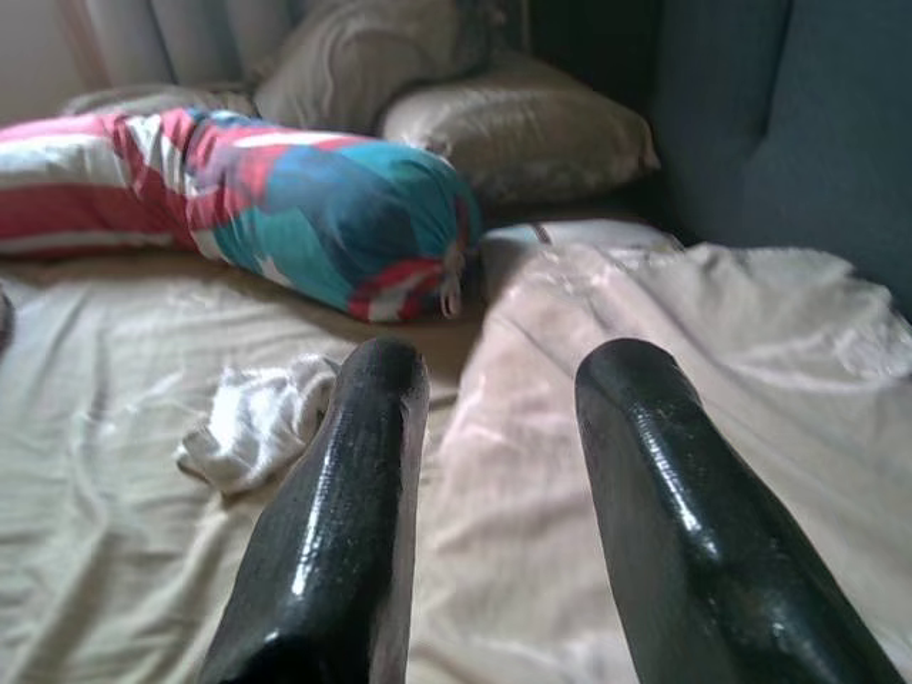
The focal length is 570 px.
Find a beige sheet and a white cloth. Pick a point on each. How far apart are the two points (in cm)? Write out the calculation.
Beige sheet: at (121, 549), depth ~ 45.3 cm
White cloth: at (261, 426), depth ~ 53.6 cm
Gap across the image ~ 12.1 cm
Depth gap = 53.6 - 45.3 = 8.3 cm
Total distance = sqrt(gap across the image**2 + depth gap**2) = sqrt(12.1**2 + 8.3**2) = 14.7 cm
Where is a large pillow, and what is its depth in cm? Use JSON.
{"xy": [362, 224], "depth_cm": 58.4}
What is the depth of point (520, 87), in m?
0.833
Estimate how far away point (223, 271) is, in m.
0.803
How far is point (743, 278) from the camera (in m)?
0.498
